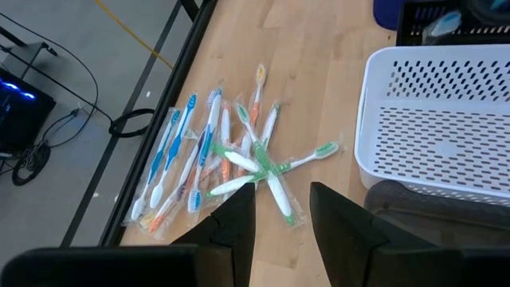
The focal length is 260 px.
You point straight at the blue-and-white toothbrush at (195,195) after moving nine centimetres to the left and twelve centimetres down.
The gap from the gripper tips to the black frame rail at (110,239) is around thirty-four centimetres.
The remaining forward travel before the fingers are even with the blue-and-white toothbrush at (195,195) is twenty centimetres.
